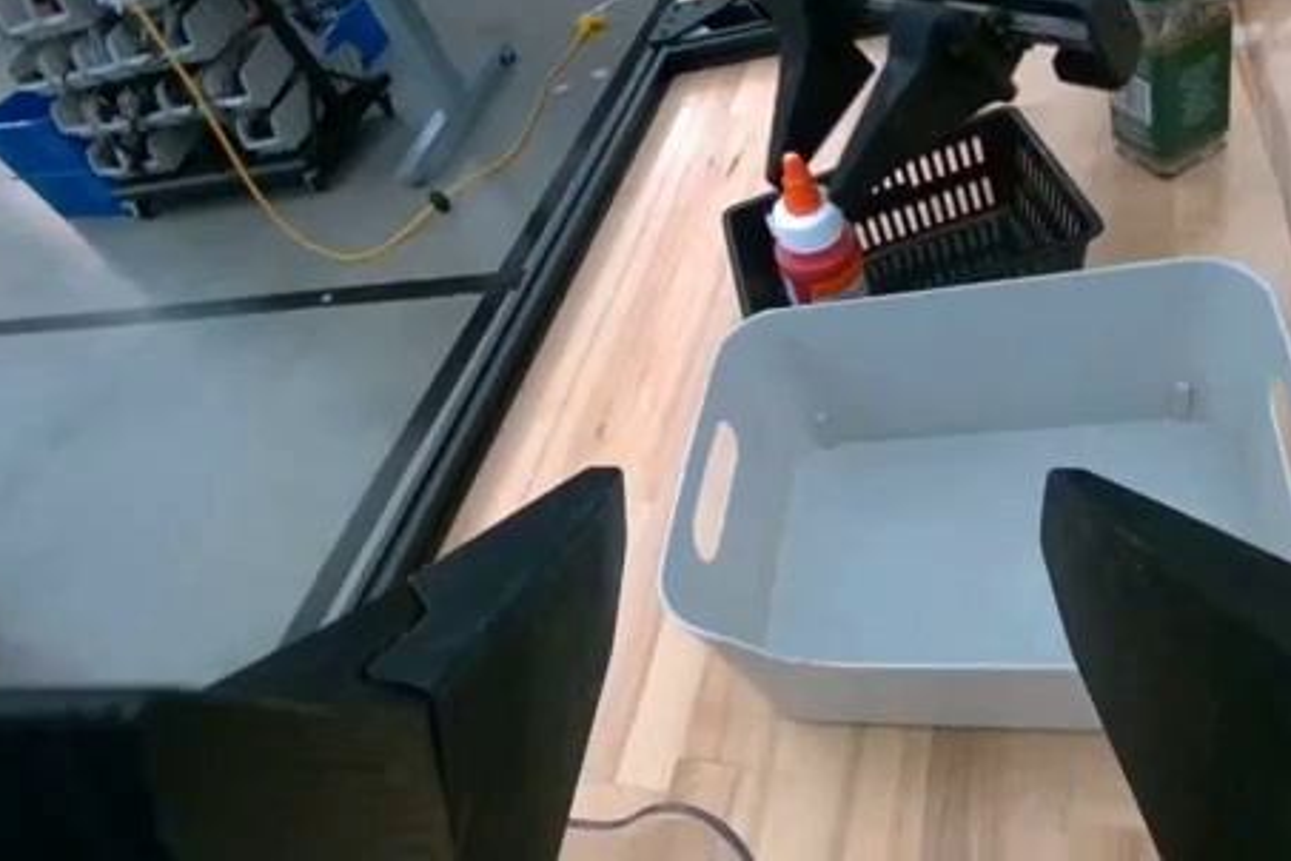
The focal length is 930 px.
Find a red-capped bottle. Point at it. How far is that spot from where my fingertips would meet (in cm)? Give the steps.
Where the fingertips would meet: at (842, 517), depth ≈ 11.0 cm
Red-capped bottle: at (816, 238), depth ≈ 37.0 cm
Forward = object depth - fingertip depth = 37.0 - 11.0 = 26.0 cm
Right of the fingertips ≈ 1.4 cm
Down from the fingertips ≈ -6.6 cm
Distance = √(forward² + right² + down²) = √(26.0² + 1.4² + (-6.6)²) = 26.9 cm
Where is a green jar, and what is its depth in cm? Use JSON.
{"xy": [1169, 106], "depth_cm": 43.8}
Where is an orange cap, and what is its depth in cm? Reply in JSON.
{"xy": [796, 178], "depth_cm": 36.0}
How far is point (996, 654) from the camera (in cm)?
32.3
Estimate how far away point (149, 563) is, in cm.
187.1
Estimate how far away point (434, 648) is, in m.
0.07
